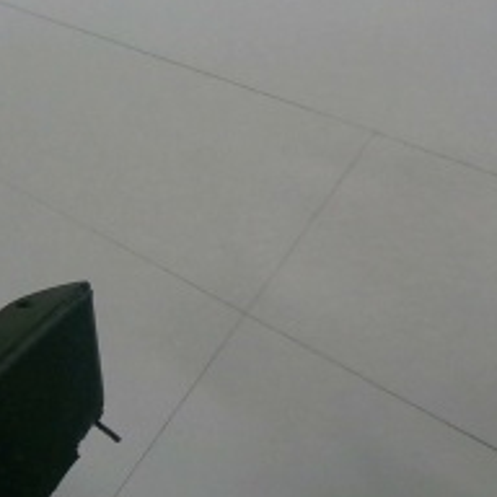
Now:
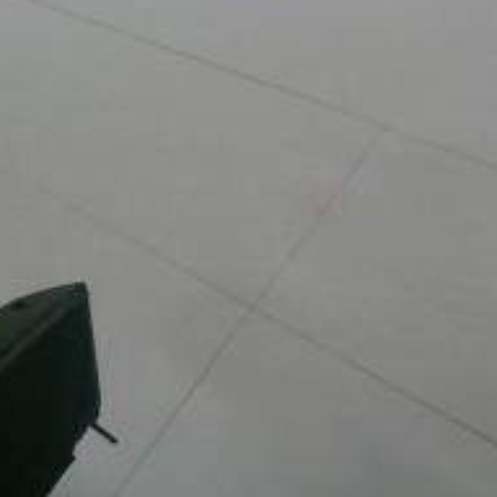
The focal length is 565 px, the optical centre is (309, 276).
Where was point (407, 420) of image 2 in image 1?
[401, 423]
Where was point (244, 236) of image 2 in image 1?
[237, 242]
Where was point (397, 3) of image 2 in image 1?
[387, 10]
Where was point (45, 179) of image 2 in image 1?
[39, 188]
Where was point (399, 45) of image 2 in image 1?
[390, 51]
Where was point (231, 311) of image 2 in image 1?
[225, 317]
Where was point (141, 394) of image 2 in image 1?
[135, 401]
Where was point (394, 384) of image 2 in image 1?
[387, 387]
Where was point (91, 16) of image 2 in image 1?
[85, 27]
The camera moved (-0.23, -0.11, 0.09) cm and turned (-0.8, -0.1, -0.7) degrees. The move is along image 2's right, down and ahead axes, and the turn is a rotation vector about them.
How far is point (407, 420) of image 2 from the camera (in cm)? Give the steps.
Same point in image 1: (401, 423)
Lens distortion: small
With the camera's turn undone = (401, 423) rotated by (0.8, 0.1, 0.7) degrees = (400, 416)
Shift in x = 400 - 407 = -7 px, too small to triangulate
Estimated depth ≈ 17.4 cm
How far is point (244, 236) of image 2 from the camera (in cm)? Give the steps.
Same point in image 1: (237, 242)
Lens distortion: small
With the camera's turn undone = (237, 242) rotated by (0.8, 0.1, 0.7) degrees = (238, 233)
Shift in x = 238 - 244 = -6 px, too small to triangulate
Estimated depth ≈ 21.4 cm
